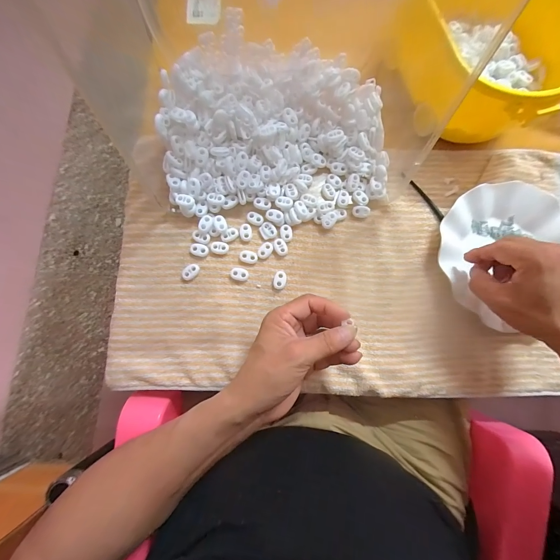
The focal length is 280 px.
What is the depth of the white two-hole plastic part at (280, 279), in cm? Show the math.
Edges: (279, 270), (279, 290)
Physical span ≈ 2.5 cm
Span in pixels = 290 - 270 = 20 px
Depth = focal length × physical span / span in pixels = 280 × 2.5 / 20 = 35.0 cm
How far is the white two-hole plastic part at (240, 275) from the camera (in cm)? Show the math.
Edges: (229, 274), (249, 274)
Physical span ≈ 2.4 cm
Span in pixels = 249 - 229 = 20 px
Depth = focal length × physical span / span in pixels = 280 × 2.4 / 20 = 33.6 cm
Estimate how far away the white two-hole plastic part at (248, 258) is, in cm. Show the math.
Edges: (238, 257), (258, 257)
Physical span ≈ 2.4 cm
Span in pixels = 258 - 238 = 20 px
Depth = focal length × physical span / span in pixels = 280 × 2.4 / 20 = 33.6 cm
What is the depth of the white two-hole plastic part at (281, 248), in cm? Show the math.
Edges: (280, 238), (280, 256)
Physical span ≈ 2.2 cm
Span in pixels = 256 - 238 = 18 px
Depth = focal length × physical span / span in pixels = 280 × 2.2 / 18 = 34.2 cm
